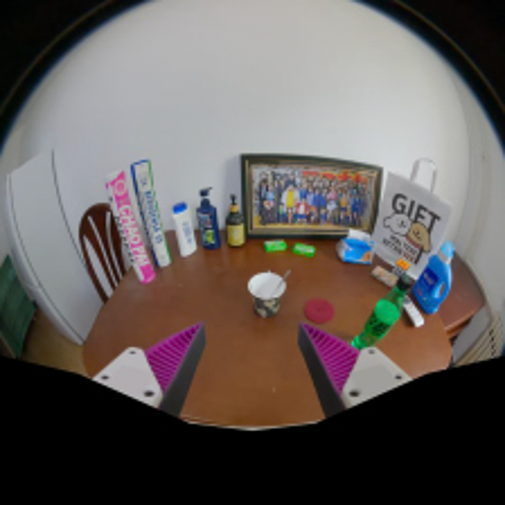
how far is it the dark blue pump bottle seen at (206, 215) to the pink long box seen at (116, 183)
I'd say 0.351 metres.
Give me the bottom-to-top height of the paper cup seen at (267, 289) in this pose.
I'd say 0.092 metres.
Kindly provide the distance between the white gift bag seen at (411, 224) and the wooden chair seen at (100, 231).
Around 1.360 metres.
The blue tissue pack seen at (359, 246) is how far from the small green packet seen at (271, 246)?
It comes to 0.343 metres.
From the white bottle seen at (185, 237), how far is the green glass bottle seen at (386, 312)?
That's roughly 0.681 metres.
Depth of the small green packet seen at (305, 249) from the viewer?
About 0.742 metres.
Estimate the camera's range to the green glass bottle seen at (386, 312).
About 0.301 metres.
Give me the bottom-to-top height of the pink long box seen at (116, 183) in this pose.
It's 0.376 metres tall.
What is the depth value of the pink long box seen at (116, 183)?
Estimated at 0.416 metres.
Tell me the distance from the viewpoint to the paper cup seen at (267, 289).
I'd estimate 0.534 metres.
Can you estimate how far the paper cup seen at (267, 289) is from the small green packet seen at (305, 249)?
roughly 0.288 metres
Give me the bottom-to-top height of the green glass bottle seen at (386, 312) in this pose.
Its top is 0.242 metres up.
